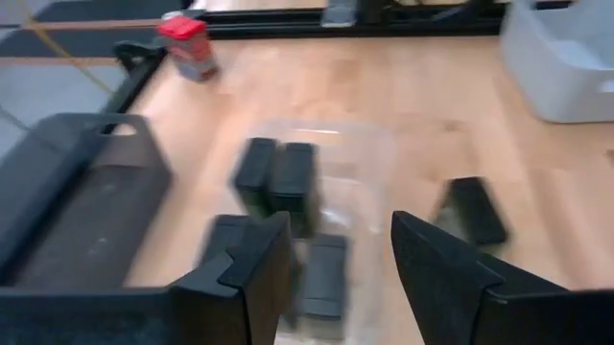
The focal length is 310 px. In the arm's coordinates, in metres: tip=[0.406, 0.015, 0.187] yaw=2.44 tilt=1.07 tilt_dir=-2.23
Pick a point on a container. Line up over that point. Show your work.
Container: at (355, 144)
Where the gripper would land: (339, 320)
Offset right in the image ≈ 0.033 m
Offset up in the image ≈ 0.227 m
Image right, in the arm's axes = (cos(yaw), sin(yaw)) = (cos(2.44), sin(2.44)) = (-0.764, 0.645)
Image up, in the arm's axes = (-sin(yaw), cos(yaw)) = (-0.645, -0.764)
Move = offset right · image right + offset up · image up = 0.033 · (-0.764, 0.645) + 0.227 · (-0.645, -0.764) = (-0.172, -0.152) m
Goal = tip + move = (0.406, 0.015) + (-0.172, -0.152) = (0.234, -0.137) m
Length of the move = √((-0.172)² + (-0.152)²) = 0.230 m
Already lined up (within 0.02 m)? 0.230 ≥ 0.02, so no
